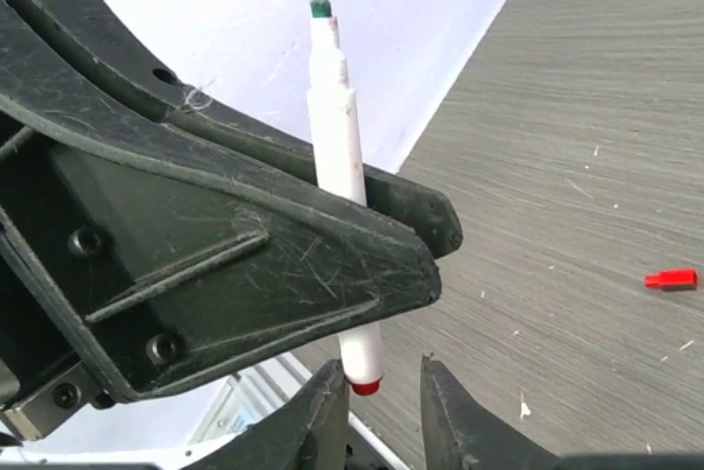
Along the line the hand is pointing, how far ahead of the fingertips does the red cap at pixel (x=678, y=278) lie? In centimetres, please.
Still 17.8 centimeters.
In a straight line, how far is the white pen at pixel (x=339, y=174) from the fingertips? In centimetres, please.
I estimate 6.3 centimeters.
left/right distance from the fingertips to the red cap at pixel (x=678, y=278)
In centimetres, please.
Around 21.1 centimeters to the right.
